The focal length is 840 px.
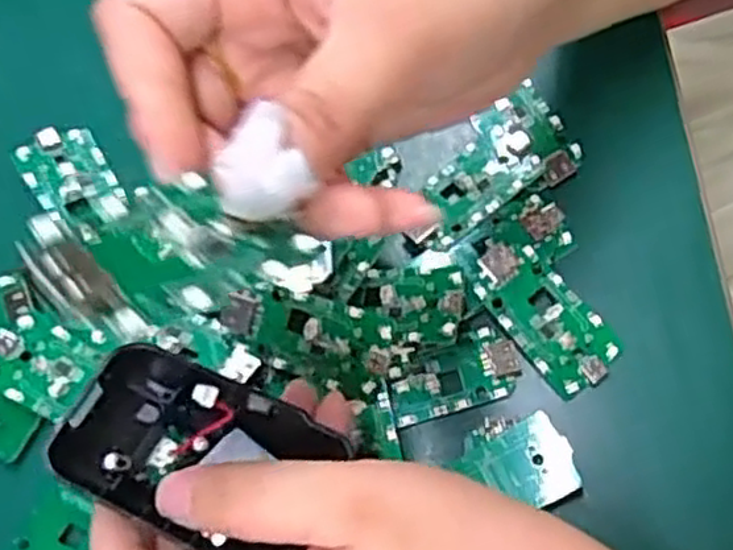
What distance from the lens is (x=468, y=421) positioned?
1.029ft

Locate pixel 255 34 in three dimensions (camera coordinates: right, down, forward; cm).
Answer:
(-2.5, -5.8, 22.6)

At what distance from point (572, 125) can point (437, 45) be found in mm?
159

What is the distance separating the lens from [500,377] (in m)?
0.319

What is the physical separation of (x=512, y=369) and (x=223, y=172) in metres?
0.161

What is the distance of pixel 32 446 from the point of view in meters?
0.345

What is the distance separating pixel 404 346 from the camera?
0.318 metres

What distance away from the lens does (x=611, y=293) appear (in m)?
0.325

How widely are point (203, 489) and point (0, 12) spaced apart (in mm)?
301

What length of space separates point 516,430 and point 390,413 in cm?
4.7

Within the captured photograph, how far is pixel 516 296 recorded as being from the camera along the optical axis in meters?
0.325

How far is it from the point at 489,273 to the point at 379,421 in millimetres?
71

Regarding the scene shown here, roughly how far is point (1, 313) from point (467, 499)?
0.752 ft

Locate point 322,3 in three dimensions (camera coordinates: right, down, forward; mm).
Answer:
(-9, -64, 217)

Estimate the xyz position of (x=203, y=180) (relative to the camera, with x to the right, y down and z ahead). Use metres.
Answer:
(-0.035, -0.020, 0.205)

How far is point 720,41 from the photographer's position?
1.628 feet

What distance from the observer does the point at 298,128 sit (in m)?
0.204

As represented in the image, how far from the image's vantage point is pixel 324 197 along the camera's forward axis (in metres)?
0.214
